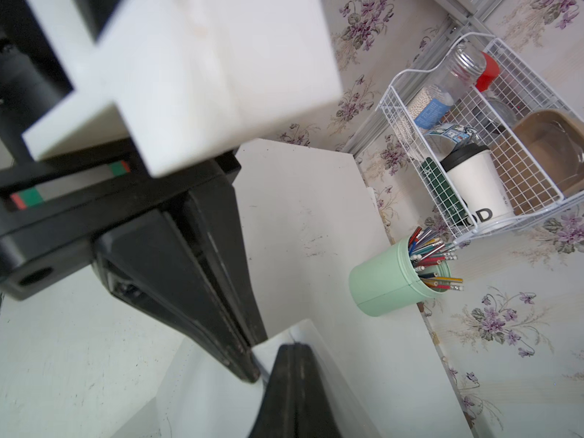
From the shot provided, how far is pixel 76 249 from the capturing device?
7.4 cm

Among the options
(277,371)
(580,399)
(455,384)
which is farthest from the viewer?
(455,384)

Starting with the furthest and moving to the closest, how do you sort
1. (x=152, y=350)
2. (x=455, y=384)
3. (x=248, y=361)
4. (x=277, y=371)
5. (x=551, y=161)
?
(x=455, y=384) → (x=551, y=161) → (x=152, y=350) → (x=248, y=361) → (x=277, y=371)

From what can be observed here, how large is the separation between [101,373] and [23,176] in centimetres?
32.3

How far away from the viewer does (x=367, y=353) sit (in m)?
0.467

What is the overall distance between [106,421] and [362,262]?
458 mm

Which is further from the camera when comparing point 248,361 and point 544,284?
point 544,284

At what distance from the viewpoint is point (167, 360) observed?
0.324m

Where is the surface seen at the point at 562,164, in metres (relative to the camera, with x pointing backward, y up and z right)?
(-0.346, 0.072, 0.380)

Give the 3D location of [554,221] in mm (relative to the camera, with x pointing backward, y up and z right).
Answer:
(-439, -4, 468)

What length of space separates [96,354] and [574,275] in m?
0.730

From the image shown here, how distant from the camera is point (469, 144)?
15.66 inches

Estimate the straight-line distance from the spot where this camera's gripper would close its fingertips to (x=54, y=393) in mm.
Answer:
335

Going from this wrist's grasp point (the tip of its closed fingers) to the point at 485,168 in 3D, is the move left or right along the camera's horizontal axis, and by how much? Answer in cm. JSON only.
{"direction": "right", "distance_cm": 29.5}

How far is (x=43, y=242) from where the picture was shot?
0.217ft

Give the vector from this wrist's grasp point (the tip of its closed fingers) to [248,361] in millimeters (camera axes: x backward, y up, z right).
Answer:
(-8, -6, -18)

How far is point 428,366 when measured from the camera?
1.709 ft

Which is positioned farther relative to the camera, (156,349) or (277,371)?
(156,349)

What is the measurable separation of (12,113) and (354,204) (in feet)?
2.078

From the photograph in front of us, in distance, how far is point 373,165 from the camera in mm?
760

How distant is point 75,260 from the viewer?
0.256 ft

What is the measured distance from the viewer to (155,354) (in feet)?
1.052

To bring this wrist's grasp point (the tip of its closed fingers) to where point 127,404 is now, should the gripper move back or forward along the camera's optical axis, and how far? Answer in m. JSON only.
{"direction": "forward", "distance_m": 0.192}

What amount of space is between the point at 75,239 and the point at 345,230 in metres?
0.564

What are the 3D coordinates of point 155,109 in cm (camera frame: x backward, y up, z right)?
(-4.6, 1.9, -2.6)

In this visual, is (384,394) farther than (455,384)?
No

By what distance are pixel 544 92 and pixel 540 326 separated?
15.17 inches
